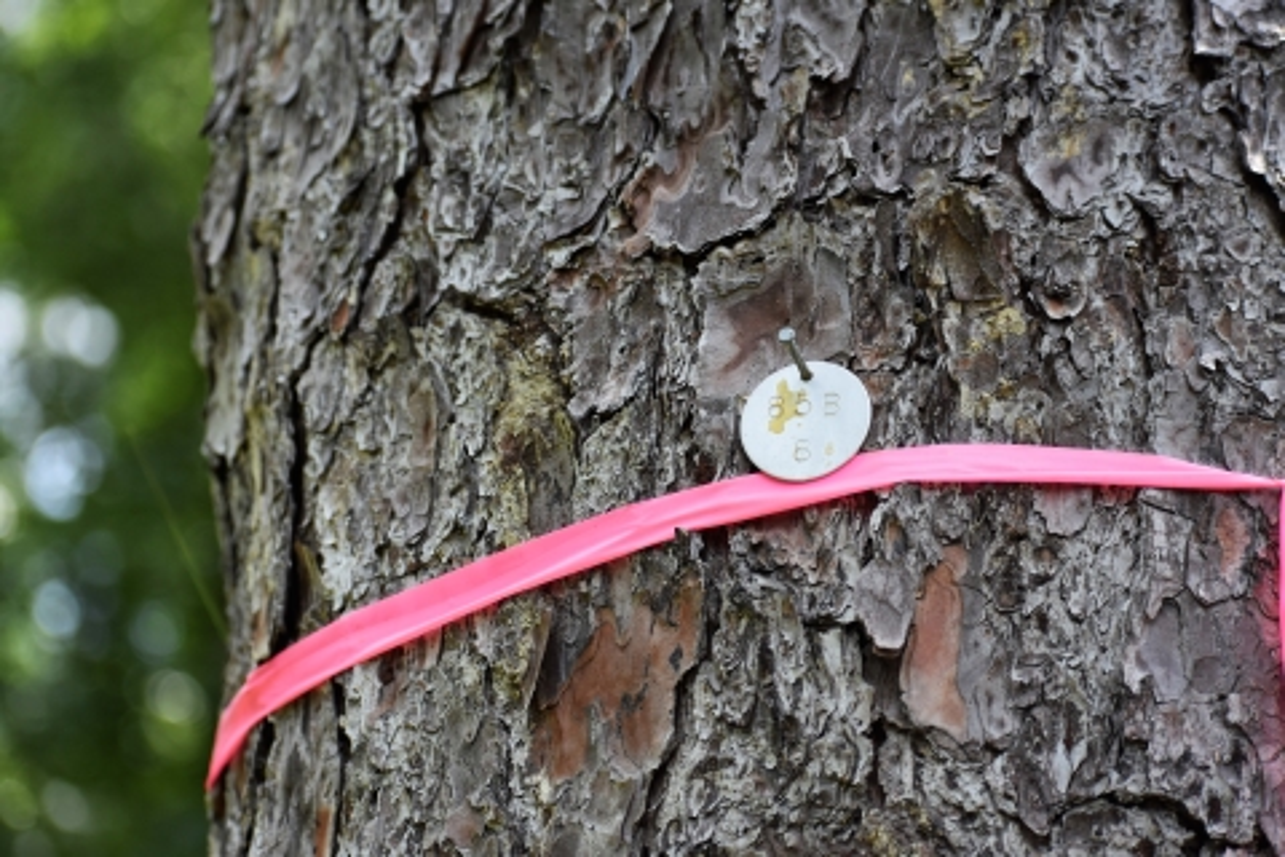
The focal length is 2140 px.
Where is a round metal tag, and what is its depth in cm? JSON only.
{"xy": [804, 421], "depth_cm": 51.1}
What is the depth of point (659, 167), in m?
0.547
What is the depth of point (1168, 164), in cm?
51.4
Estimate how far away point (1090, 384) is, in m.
0.501
